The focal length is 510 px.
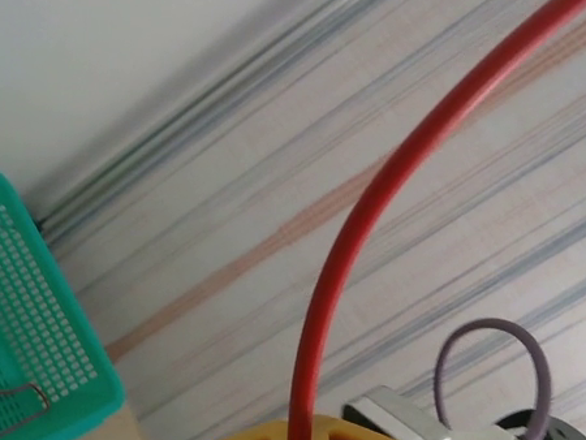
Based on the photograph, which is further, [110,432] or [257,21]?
[257,21]

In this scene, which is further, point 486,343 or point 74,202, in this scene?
point 74,202

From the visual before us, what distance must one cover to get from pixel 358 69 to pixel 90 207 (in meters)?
0.501

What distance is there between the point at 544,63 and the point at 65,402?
781mm

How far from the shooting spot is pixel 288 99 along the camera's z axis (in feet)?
2.658

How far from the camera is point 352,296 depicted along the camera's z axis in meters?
0.767

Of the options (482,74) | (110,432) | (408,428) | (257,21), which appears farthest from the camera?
(257,21)

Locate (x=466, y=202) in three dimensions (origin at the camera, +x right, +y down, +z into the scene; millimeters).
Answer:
(253, -25, 739)

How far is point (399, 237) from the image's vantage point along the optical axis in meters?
0.758

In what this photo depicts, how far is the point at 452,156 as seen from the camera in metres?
0.749

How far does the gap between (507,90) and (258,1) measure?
39.2 cm

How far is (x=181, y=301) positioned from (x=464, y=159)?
1.617 feet

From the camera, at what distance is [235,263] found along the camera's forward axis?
813 millimetres

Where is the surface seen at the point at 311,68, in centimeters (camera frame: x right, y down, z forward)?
(3.0, -23.4, 80.4)

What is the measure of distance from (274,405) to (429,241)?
348 mm

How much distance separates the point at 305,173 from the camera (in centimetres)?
79.7

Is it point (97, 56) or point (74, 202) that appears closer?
point (97, 56)

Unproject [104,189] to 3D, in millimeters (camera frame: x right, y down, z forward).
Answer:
(-317, -51, 858)

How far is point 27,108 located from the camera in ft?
2.310

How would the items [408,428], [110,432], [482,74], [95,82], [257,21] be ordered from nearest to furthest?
[482,74], [408,428], [110,432], [95,82], [257,21]

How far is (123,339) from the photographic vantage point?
0.847m

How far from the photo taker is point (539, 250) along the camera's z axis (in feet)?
2.336

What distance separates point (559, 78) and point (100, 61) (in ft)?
2.093
